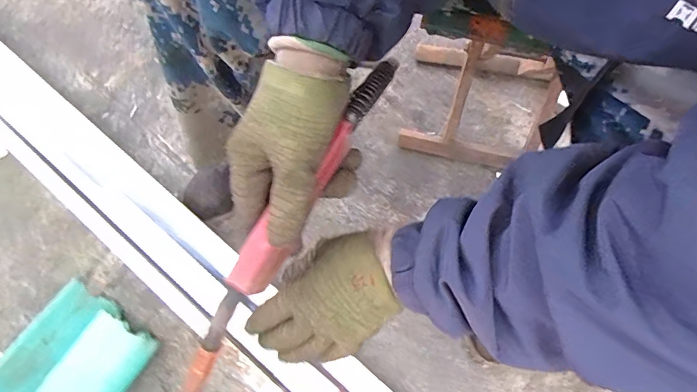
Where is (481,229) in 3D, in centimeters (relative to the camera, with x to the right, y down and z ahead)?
(9.0, 2.3, 29.6)

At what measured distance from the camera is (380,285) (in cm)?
35.8

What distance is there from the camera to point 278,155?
30.0 centimetres

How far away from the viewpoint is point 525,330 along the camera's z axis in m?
0.286

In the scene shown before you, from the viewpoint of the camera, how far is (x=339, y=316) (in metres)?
0.370

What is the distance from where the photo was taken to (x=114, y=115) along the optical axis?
830mm

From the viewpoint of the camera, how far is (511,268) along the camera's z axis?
0.272 m

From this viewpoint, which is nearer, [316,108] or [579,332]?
[579,332]

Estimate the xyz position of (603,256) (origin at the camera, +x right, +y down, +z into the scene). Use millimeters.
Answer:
(137, 32, 232)

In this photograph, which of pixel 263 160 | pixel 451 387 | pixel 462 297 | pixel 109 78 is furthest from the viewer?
pixel 109 78

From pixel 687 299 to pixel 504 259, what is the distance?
0.100 metres

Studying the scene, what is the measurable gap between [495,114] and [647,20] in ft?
2.011

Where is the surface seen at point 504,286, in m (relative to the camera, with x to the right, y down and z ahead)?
(0.100, 0.058, 0.277)

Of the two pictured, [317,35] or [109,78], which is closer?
[317,35]

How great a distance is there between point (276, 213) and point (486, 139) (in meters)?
0.573

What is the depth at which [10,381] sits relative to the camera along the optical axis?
62.0 cm

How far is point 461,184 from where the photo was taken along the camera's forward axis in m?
0.753

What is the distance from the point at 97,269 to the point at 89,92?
348mm

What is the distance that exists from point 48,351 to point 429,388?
56.2cm

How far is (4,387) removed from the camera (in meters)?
0.615

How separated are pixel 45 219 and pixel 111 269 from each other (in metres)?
0.154

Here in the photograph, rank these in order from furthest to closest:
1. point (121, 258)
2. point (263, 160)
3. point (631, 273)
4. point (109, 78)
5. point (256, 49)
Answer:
point (109, 78)
point (121, 258)
point (256, 49)
point (263, 160)
point (631, 273)

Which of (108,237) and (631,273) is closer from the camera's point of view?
(631,273)
